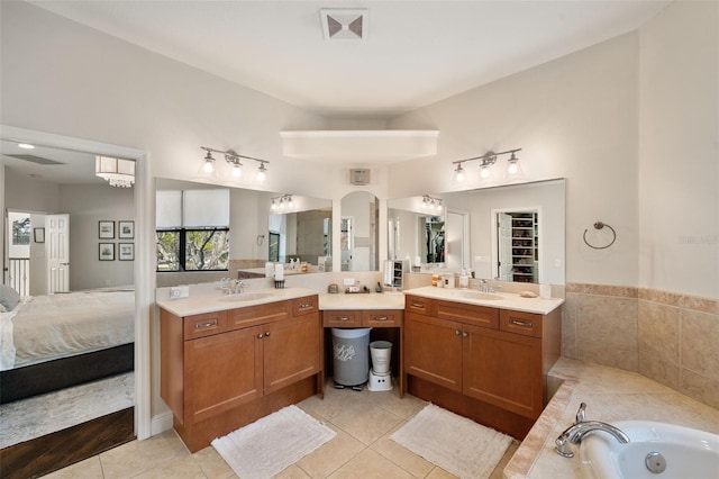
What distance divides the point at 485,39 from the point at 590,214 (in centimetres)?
151

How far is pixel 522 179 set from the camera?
96.4 inches

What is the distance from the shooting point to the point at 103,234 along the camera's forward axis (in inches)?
178

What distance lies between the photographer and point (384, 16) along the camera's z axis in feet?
6.00

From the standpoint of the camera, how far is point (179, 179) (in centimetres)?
227

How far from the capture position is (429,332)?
94.6 inches

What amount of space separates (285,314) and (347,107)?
7.28 ft

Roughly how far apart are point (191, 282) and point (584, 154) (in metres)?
3.25

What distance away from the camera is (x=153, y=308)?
2115 mm

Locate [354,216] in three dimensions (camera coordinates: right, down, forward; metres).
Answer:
(-0.06, -0.27, 3.32)

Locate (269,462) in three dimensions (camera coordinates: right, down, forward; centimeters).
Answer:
(-58, 142, 181)

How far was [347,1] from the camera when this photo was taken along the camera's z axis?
5.65ft

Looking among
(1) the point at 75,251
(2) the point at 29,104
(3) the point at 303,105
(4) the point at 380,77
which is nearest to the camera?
(2) the point at 29,104

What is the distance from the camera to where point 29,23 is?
1.68m

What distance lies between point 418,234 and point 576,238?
1.38 meters

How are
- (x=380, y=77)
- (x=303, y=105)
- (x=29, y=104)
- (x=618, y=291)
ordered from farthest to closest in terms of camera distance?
(x=303, y=105), (x=380, y=77), (x=618, y=291), (x=29, y=104)

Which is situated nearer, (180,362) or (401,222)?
(180,362)

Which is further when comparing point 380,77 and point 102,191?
point 102,191

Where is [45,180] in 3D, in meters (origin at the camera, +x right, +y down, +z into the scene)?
(-4.11, -0.77, 3.71)

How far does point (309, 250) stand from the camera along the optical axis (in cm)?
310

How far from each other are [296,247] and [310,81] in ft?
5.28

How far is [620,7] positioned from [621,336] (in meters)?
2.17

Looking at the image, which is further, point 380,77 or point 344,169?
point 344,169
